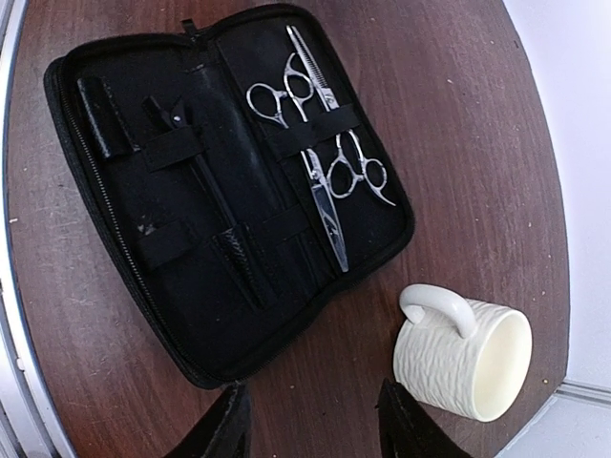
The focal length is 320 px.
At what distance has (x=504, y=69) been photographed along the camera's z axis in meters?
0.39

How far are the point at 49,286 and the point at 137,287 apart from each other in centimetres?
7.3

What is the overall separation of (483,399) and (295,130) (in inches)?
10.03

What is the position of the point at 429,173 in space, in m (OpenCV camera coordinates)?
(0.112, -0.051, 0.289)

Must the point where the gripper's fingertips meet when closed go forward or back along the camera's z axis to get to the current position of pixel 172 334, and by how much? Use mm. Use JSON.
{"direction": "forward", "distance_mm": 62}

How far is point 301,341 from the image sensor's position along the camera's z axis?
8.76 inches

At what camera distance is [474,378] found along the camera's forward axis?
183mm

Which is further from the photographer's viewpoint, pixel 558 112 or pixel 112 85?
pixel 558 112

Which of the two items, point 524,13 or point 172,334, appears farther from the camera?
point 524,13

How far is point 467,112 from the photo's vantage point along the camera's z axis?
328mm

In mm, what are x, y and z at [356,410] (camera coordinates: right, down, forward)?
(38, 153, 238)

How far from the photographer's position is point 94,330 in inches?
6.41

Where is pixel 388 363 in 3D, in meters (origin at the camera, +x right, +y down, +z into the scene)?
(0.066, 0.116, 0.255)

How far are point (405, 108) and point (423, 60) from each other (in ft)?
0.26

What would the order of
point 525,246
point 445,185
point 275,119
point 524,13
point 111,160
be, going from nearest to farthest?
point 111,160, point 275,119, point 445,185, point 525,246, point 524,13

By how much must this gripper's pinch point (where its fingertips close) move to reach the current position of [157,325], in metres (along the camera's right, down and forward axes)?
(-0.082, -0.003, 0.060)

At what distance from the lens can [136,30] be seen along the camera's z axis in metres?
0.18

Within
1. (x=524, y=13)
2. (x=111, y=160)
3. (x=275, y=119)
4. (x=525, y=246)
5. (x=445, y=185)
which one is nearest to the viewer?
(x=111, y=160)

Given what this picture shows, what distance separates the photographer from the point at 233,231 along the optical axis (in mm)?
189

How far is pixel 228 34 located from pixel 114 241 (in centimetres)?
16.4

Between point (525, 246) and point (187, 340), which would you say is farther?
point (525, 246)

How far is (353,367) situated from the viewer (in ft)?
0.79

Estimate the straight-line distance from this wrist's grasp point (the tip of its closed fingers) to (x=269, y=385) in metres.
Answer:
0.13

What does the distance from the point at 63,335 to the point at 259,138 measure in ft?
0.60

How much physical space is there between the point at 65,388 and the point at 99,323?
5.5cm

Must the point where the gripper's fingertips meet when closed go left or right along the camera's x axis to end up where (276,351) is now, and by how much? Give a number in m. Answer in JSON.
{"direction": "left", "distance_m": 0.023}

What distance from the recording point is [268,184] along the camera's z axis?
0.21 m
